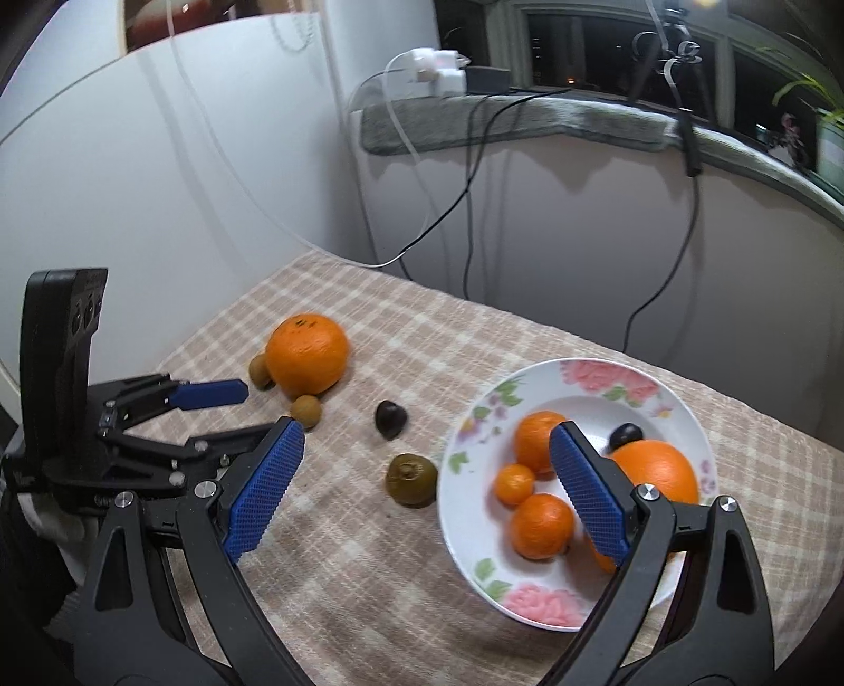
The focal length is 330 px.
### Is the dark wrinkled fruit at (391, 418)'s width under 12mm?
no

### Distance, the big orange at (306, 355) to the flowered plate at (555, 594)? I need it in millimetres.
232

